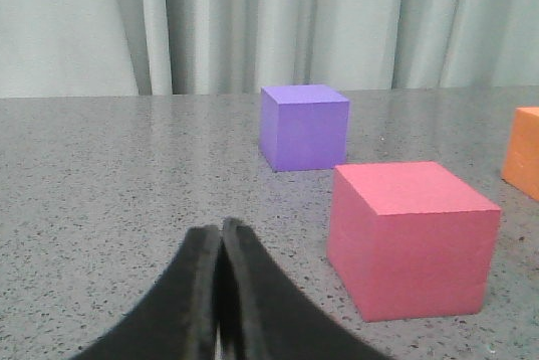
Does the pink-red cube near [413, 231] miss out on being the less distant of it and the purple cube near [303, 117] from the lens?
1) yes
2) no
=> 2
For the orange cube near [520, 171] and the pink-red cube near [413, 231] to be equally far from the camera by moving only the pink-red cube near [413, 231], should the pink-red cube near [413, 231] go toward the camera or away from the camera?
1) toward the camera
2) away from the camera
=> 2
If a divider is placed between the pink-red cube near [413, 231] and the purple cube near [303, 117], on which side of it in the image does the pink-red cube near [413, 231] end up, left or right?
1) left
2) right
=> 2
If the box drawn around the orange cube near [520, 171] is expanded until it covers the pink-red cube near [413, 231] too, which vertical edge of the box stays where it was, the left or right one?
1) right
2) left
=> 1
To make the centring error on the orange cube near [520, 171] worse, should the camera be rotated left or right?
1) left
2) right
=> 1
